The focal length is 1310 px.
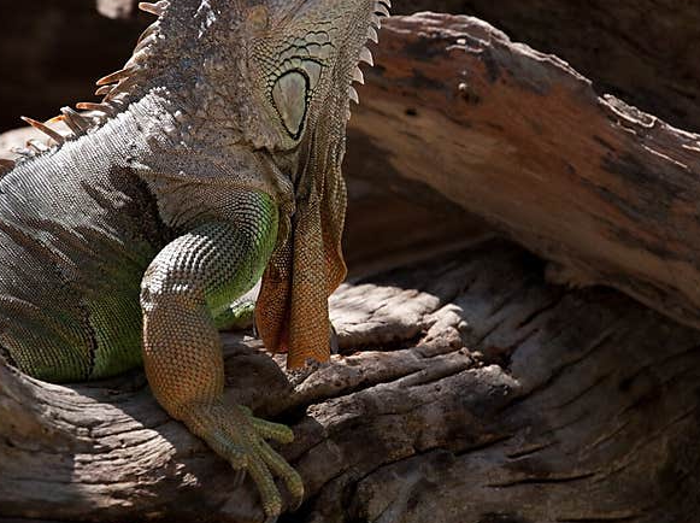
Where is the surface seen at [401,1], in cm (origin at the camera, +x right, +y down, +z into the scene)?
(23, -116, 586)

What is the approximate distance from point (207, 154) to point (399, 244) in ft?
10.8

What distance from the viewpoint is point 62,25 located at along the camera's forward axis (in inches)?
419

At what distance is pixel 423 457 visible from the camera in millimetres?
4493

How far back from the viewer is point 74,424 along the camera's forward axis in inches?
145

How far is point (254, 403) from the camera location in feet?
13.7

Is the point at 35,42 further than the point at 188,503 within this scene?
Yes

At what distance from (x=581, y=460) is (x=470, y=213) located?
3.90 feet

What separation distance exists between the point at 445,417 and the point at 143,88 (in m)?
1.55

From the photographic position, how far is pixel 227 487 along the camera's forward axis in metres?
3.77

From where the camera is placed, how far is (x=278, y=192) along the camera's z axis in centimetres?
437

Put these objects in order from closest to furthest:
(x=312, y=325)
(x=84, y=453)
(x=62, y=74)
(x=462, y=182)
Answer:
(x=84, y=453) < (x=312, y=325) < (x=462, y=182) < (x=62, y=74)

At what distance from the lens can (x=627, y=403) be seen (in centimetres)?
521

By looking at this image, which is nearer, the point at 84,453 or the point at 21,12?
the point at 84,453

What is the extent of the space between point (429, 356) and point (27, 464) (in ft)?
5.90

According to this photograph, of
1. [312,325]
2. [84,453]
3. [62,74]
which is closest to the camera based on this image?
[84,453]

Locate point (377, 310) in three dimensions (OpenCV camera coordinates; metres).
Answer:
(0.11, 0.19, 5.11)

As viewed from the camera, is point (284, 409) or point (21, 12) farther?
point (21, 12)

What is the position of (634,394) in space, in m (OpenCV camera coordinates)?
(1.13, 0.53, 5.24)

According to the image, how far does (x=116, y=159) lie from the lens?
4298mm

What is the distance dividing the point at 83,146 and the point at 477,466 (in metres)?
1.76

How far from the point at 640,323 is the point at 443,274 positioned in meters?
0.83

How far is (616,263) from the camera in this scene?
518 centimetres
